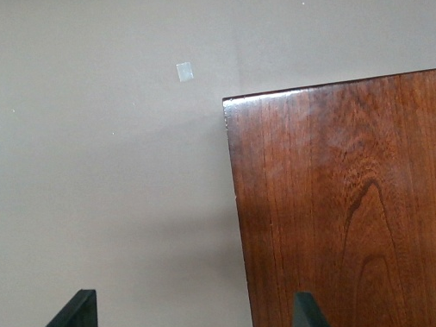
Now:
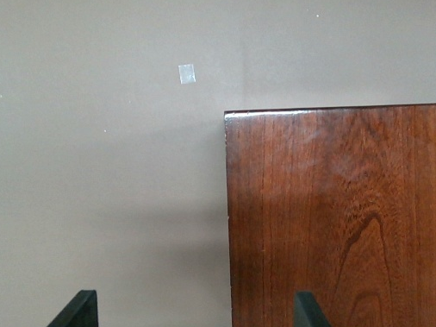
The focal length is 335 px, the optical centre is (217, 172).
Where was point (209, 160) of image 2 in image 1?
[214, 151]
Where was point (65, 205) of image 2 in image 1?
[81, 208]
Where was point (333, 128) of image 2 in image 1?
[324, 104]
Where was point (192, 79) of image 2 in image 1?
[190, 76]
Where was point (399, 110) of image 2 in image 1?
[385, 80]
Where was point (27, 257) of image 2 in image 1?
[50, 260]
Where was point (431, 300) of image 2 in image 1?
[434, 257]
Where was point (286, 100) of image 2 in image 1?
[281, 87]
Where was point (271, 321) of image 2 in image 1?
[286, 291]
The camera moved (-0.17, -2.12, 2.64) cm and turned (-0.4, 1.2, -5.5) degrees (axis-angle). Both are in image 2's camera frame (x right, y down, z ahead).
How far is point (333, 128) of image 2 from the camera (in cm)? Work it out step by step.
Same point in image 1: (324, 104)
Lens distortion: small
Corrected for the turn = (324, 104) rotated by (0.4, -1.2, 5.5) degrees = (323, 112)
Disparity in y = 112 - 128 = -16 px
Pixels from centre = 112 - 172 = -60 px
Depth = (focal length * move down - pixels from centre * move ahead) / disparity = (335 * (-2.12) - (-60) * 2.64) / (-16) = (-710.2 - (-158.4)) / (-16) = -551.8 / (-16) = 34.5 cm
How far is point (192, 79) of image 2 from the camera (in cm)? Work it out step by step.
Same point in image 1: (190, 76)
Lens distortion: small
Corrected for the turn = (190, 76) rotated by (0.4, -1.2, 5.5) degrees = (192, 71)
Disparity in y = 71 - 79 = -8 px, too small to triangulate
Estimated depth ~ 54.6 cm
